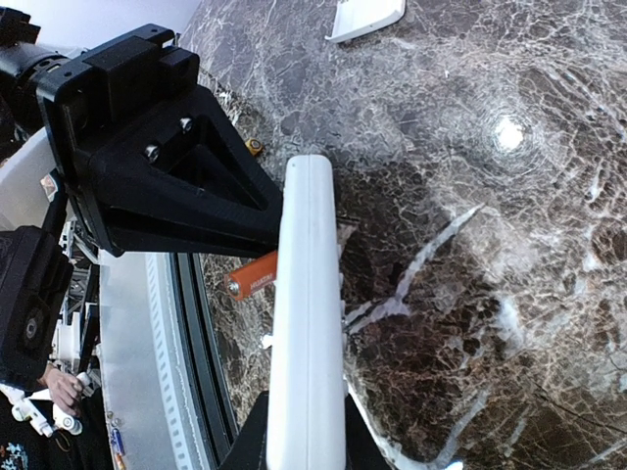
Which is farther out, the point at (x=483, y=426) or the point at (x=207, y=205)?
The point at (x=207, y=205).
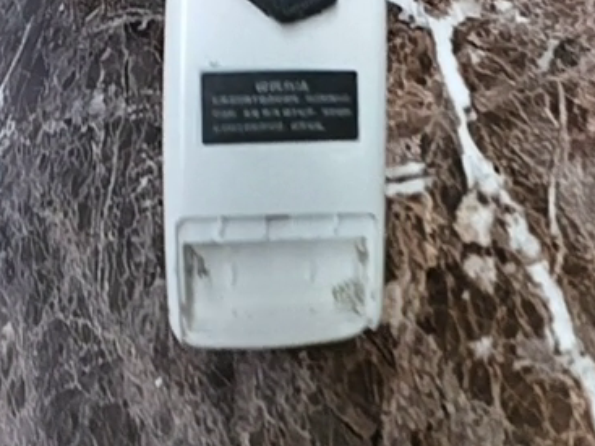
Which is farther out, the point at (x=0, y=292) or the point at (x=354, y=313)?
The point at (x=0, y=292).
